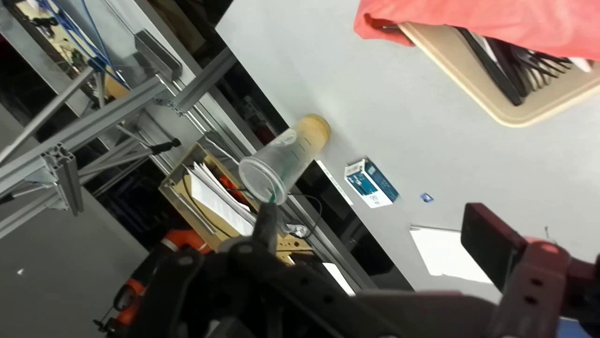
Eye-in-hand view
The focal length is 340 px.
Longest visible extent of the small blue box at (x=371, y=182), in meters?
0.110 m

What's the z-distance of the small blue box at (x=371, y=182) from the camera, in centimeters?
66.3 cm

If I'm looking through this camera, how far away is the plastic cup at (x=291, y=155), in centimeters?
58.8 cm

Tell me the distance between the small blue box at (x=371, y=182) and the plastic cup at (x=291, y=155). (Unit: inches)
7.0 in

